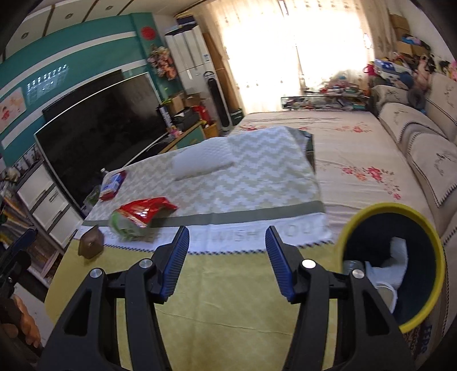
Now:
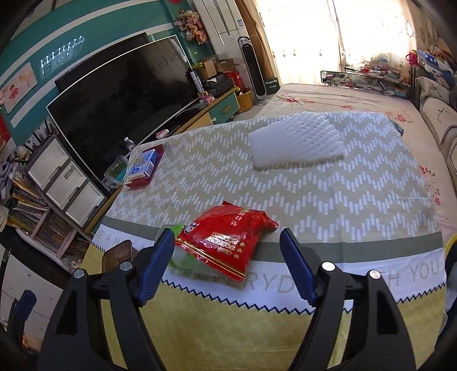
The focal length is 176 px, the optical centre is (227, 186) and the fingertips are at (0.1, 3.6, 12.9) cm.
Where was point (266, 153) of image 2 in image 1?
[181, 168]
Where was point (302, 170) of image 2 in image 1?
[203, 176]
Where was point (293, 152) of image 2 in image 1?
[196, 165]
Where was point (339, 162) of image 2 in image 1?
[229, 168]
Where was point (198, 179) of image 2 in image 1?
[143, 190]
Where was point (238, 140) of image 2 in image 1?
[170, 163]
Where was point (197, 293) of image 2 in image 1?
[130, 249]
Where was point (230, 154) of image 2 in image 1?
[164, 173]
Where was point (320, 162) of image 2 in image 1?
[216, 169]
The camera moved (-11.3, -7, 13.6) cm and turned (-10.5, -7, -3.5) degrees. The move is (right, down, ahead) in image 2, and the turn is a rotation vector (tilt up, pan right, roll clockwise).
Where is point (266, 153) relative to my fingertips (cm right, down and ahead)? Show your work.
Same point in image 1: (181, 168)
Lens distortion: small
With the camera's turn undone = (181, 168) rotated by (10.5, 7, 3.5) degrees = (204, 133)
Shift in x = 204 - 266 = -62 px
Pixels from centre = 204 - 227 = -23 px
Depth = (focal length * move right - pixels from centre * move ahead) / shift = (176 * (-11.3) - (-23) * 13.6) / (-62) = (-1988.8 - (-312.8)) / (-62) = -1676 / (-62) = 27.0 cm
Right of the camera ≈ 6.2 cm
Down from the camera ≈ -5.4 cm
From the fingertips = (right, down, depth) - fingertips = (6.2, -5.4, 27.0) - (0.1, 3.6, 12.9) = (6.1, -9.0, 14.1) cm
Is that point where the fingertips would close? no
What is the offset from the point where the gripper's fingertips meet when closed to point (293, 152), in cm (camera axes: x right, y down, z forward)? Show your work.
Same point in image 1: (196, 165)
Lens distortion: small
With the camera's turn undone = (196, 165) rotated by (10.5, 7, 3.5) degrees = (219, 130)
Shift in x = 219 - 293 = -74 px
Pixels from centre = 219 - 227 = -8 px
Depth = (focal length * move right - pixels from centre * move ahead) / shift = (176 * (-11.3) - (-8) * 13.6) / (-74) = (-1988.8 - (-108.8)) / (-74) = -1880 / (-74) = 25.4 cm
Right of the camera ≈ 10.2 cm
Down from the camera ≈ -5.3 cm
From the fingertips = (right, down, depth) - fingertips = (10.2, -5.3, 25.4) - (0.1, 3.6, 12.9) = (10.1, -8.9, 12.5) cm
Is that point where the fingertips would close? no
